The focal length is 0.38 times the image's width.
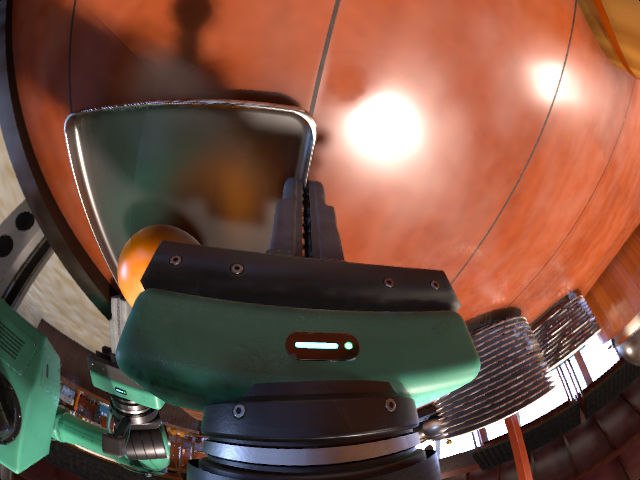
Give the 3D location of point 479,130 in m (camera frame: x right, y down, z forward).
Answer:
(0.134, -0.092, 0.156)

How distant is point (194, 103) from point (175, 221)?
3.98 inches

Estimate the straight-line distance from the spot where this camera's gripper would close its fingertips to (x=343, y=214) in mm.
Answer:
56

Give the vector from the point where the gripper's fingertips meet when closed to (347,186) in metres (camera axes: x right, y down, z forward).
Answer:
(0.034, -0.010, 0.027)

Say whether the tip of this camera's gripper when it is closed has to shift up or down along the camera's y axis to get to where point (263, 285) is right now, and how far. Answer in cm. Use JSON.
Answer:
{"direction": "down", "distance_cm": 4.6}

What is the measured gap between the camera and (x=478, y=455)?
2.996 meters

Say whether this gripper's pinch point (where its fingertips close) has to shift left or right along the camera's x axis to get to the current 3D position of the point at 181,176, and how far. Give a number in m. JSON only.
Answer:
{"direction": "left", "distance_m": 0.088}

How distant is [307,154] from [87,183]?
0.641 feet

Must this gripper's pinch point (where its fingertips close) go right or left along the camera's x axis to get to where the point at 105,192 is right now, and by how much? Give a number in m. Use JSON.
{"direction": "left", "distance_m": 0.173}

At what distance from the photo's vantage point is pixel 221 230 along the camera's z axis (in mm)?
182

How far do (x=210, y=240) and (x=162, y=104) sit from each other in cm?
11.6

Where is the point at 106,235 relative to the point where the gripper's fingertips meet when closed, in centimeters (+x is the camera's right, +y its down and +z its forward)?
(-20.1, 2.8, 1.3)

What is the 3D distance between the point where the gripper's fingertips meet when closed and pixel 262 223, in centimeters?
4.3

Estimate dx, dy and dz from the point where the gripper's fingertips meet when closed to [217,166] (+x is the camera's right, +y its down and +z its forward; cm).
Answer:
(-5.8, -1.7, -1.3)

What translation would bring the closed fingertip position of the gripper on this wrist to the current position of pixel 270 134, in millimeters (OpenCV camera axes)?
(-19, -33, -23)

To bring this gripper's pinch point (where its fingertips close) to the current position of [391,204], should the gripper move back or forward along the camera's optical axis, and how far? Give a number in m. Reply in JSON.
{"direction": "forward", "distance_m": 0.041}

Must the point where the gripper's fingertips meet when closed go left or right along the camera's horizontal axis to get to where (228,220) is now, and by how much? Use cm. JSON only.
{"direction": "left", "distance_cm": 5.9}

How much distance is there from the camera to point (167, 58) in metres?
0.108

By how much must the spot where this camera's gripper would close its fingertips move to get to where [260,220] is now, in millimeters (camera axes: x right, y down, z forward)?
(-34, 18, 18)

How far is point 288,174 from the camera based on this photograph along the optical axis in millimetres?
157
